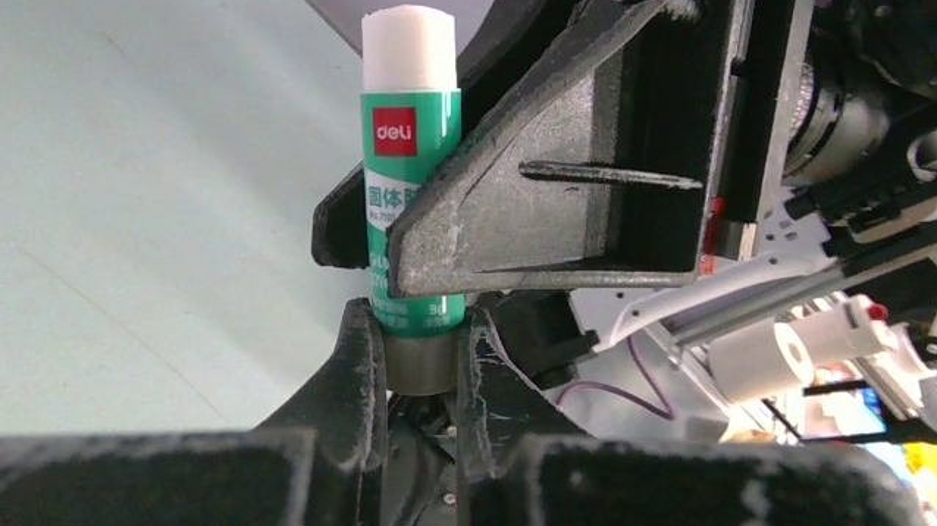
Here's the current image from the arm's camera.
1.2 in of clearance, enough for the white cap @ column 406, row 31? Yes.
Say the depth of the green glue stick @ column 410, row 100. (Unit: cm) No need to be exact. 12 cm.
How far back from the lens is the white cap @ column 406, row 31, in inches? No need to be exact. 5 in.
